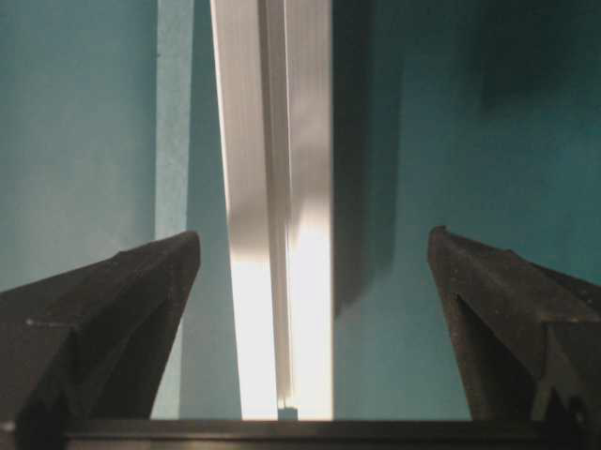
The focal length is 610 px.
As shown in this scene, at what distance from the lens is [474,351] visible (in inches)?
5.28

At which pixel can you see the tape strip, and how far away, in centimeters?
[174, 113], 21.6 centimeters

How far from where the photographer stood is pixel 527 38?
0.669 feet

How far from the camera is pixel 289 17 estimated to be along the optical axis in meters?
0.144

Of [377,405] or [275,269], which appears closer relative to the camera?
[275,269]

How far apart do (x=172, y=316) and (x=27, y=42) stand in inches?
4.85

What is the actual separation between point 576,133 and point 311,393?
0.130m

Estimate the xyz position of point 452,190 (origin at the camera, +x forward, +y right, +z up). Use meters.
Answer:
(0.224, 0.057, 0.016)

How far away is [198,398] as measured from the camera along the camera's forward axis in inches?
10.30

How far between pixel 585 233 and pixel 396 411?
106mm

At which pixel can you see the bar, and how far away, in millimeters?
(277, 216), 172 millimeters

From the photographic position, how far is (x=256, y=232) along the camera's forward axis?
0.167 meters

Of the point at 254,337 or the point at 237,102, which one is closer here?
the point at 237,102

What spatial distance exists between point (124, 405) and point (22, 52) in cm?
14.3

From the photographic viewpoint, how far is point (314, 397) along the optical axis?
0.188m

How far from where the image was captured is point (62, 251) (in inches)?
9.34

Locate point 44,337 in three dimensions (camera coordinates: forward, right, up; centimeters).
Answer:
(8.4, -3.5, -1.4)

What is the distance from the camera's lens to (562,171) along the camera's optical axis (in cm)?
22.1

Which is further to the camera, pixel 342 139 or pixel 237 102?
pixel 342 139
